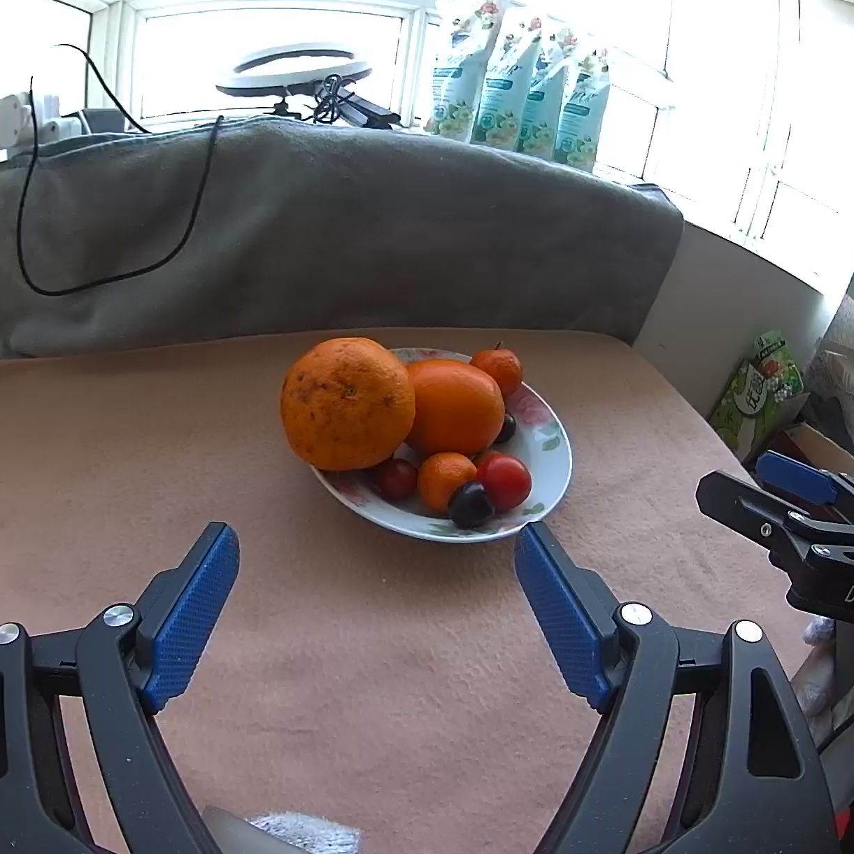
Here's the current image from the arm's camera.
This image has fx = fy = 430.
[request] Which of the two, the plate or the dark plum, is further from the camera?
A: the dark plum B: the plate
[reply] B
[request] Could you tell me the width of the red tomato? Measure in inches. Round it.
[reply] 1 inch
[request] How far away from the viewer does the red tomato sit?
A: 38 inches B: 9 inches C: 18 inches
[reply] B
[request] Say the depth of the dark red fruit.
A: 21 inches B: 10 inches
[reply] B
